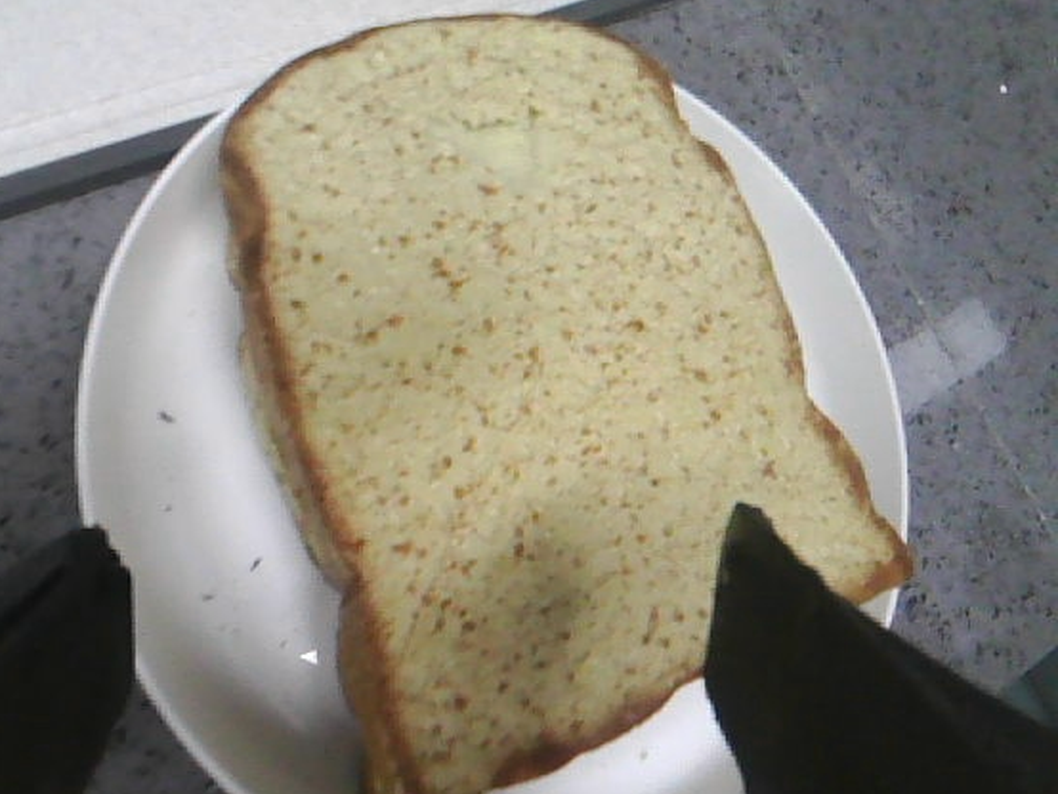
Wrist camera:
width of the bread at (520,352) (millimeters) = 110
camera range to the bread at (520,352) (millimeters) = 175
